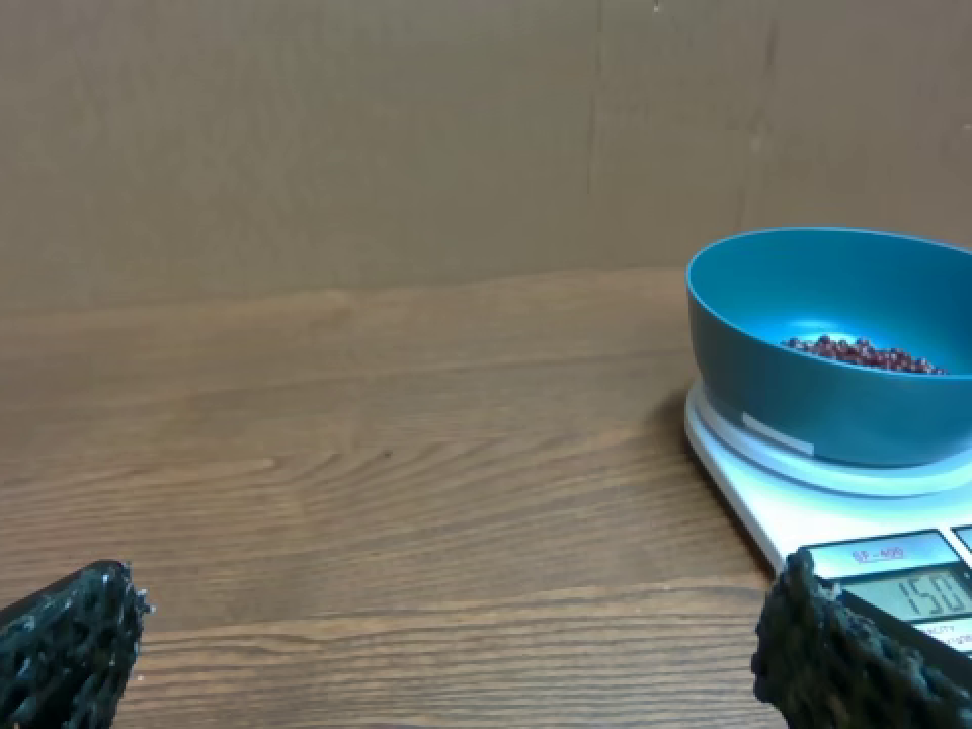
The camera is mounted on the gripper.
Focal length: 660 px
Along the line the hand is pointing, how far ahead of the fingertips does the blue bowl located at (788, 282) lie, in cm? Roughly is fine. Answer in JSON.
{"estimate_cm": 31}
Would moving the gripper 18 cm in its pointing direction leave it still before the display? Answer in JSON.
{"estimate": false}
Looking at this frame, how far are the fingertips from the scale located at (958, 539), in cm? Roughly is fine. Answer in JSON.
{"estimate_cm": 30}
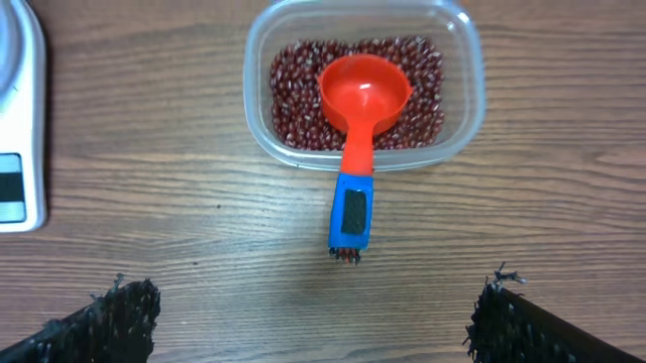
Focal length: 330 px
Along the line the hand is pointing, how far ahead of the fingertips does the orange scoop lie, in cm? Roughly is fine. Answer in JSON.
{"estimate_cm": 19}
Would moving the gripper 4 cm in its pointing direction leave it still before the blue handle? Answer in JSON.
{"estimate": true}
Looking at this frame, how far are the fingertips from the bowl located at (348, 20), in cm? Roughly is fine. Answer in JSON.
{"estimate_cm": 21}
